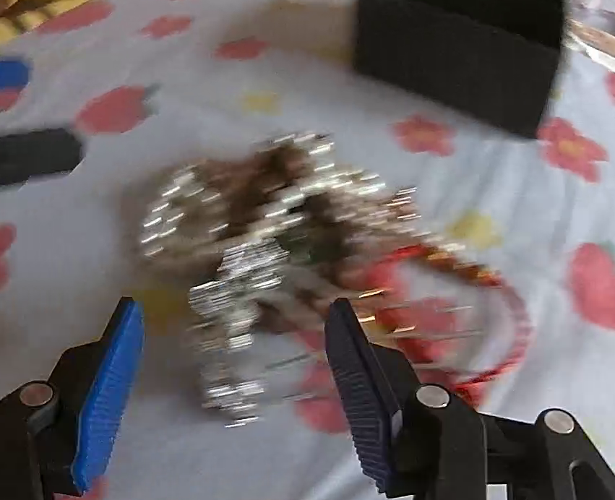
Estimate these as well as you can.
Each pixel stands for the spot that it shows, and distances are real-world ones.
Between the spot at x=139, y=421 and the spot at x=219, y=401, the distance is 2.8 cm.
The spot at x=500, y=63 and the spot at x=519, y=186 sit about 6.5 cm from each other.
The spot at x=69, y=394 and the spot at x=170, y=386 sit about 6.3 cm from each other.
As for the spot at x=170, y=386 and the spot at x=519, y=186, the farther away is the spot at x=519, y=186.
The distance between the camera and the spot at x=139, y=421 comes out to 13.2 cm.
The spot at x=69, y=394 sits 8.0 cm from the camera.
The spot at x=500, y=63 sits 20.7 cm from the camera.
The camera sees the spot at x=397, y=89 at a depth of 25.5 cm.
